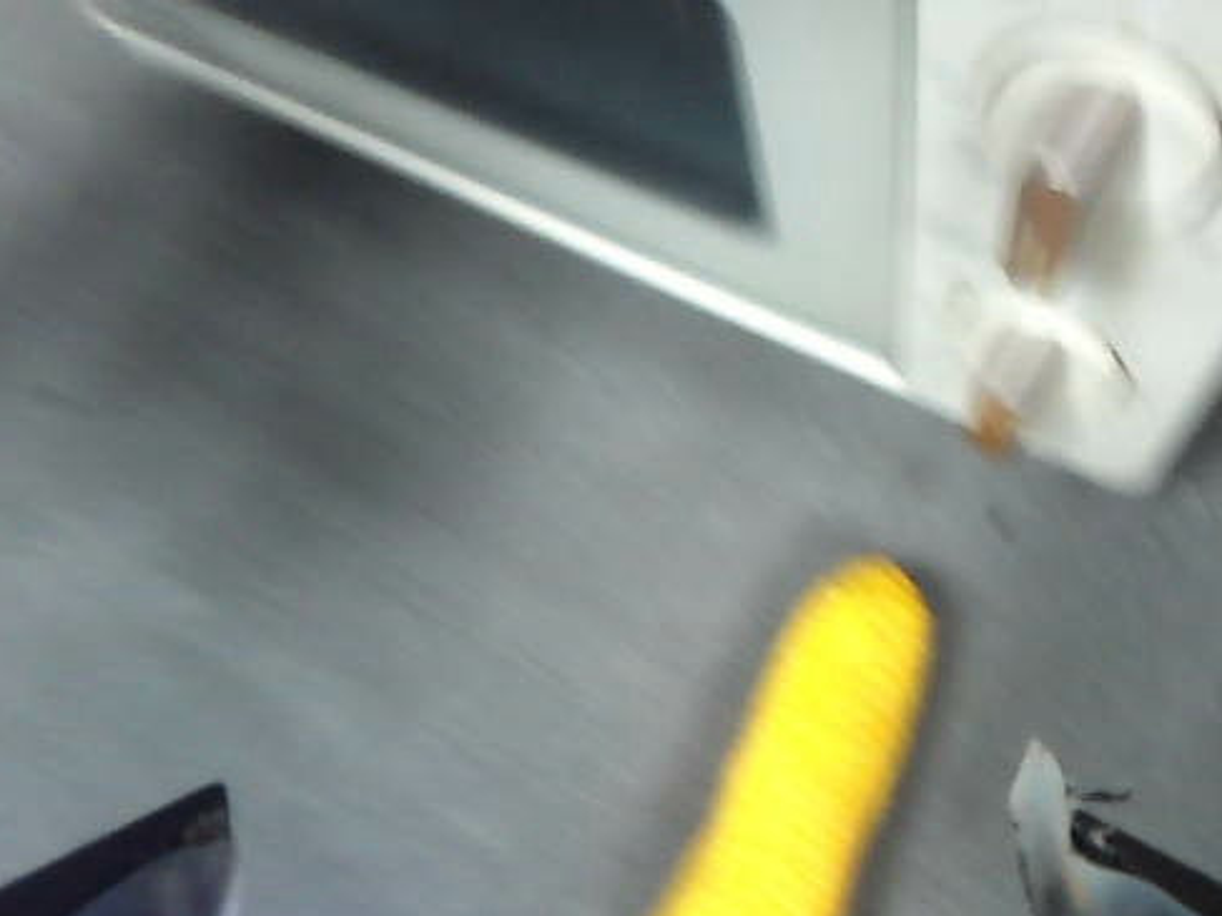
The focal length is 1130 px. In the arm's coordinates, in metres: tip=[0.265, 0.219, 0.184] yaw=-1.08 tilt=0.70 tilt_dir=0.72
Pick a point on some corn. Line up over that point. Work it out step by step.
Corn: pixel (784, 831)
Where the gripper would land: (746, 889)
Offset right in the picture ~ 0.009 m
Offset up in the picture ~ 0.013 m
Picture right, in the arm's axes = (cos(yaw), sin(yaw)) = (cos(-1.08), sin(-1.08)) = (0.471, -0.882)
Picture up, in the arm's axes = (-sin(yaw), cos(yaw)) = (0.882, 0.471)
Move = offset right * picture right + offset up * picture up = 0.009 * (0.471, -0.882) + 0.013 * (0.882, 0.471) = (0.016, -0.002) m
Goal = tip + move = (0.265, 0.219) + (0.016, -0.002) = (0.281, 0.217) m
Distance to move = sqrt(0.016**2 + (-0.002)**2) = 0.016 m
Lined up already (within 0.02 m)? 0.016 < 0.02, so yes
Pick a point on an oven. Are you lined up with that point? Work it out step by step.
Oven: pixel (1022, 151)
Where the gripper would land: (746, 889)
Offset right in the picture ~ 0.051 m
Offset up in the picture ~ 0.091 m
Picture right, in the arm's axes = (cos(yaw), sin(yaw)) = (cos(-1.08), sin(-1.08)) = (0.471, -0.882)
Picture up, in the arm's axes = (-sin(yaw), cos(yaw)) = (0.882, 0.471)
Move = offset right * picture right + offset up * picture up = 0.051 * (0.471, -0.882) + 0.091 * (0.882, 0.471) = (0.104, -0.002) m
Goal = tip + move = (0.265, 0.219) + (0.104, -0.002) = (0.369, 0.217) m
Distance to move = sqrt(0.104**2 + (-0.002)**2) = 0.104 m
Lined up (within 0.02 m)? 0.104 >= 0.02, so no
